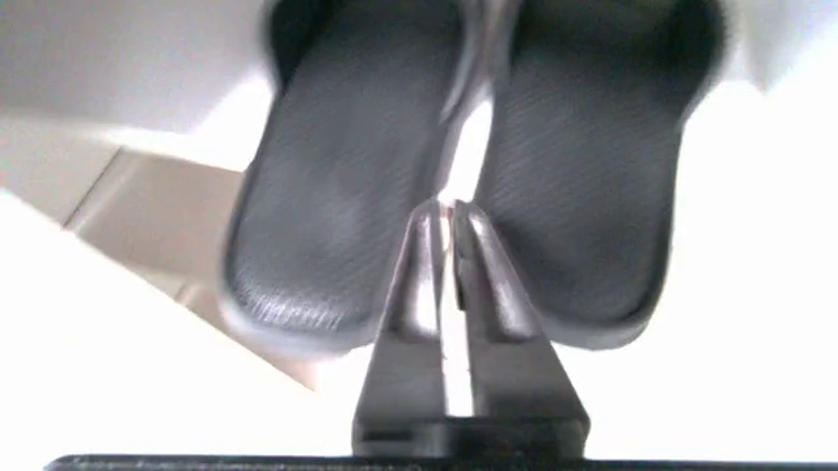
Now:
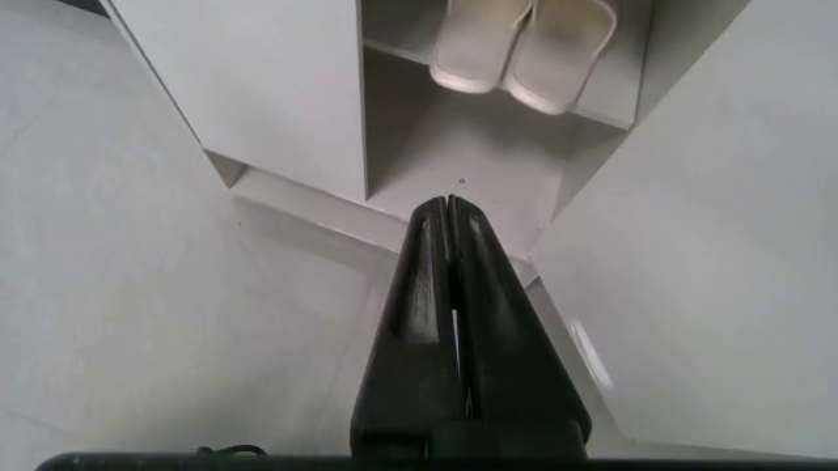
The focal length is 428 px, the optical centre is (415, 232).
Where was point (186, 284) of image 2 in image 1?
out of view
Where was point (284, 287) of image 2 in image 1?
out of view
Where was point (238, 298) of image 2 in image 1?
out of view
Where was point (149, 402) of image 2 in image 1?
out of view
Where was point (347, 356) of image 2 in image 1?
out of view
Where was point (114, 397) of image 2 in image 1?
out of view
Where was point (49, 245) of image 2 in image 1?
out of view
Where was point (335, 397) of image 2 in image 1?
out of view
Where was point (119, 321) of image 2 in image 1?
out of view
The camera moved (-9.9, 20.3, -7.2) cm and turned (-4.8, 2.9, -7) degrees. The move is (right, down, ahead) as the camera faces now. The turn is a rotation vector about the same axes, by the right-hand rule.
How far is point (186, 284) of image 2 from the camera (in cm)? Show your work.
Same point in image 1: out of view, so can't triangulate
Depth by eye ≈ 75.0 cm
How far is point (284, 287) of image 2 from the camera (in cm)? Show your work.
Same point in image 1: out of view, so can't triangulate
Depth by eye ≈ 75.7 cm
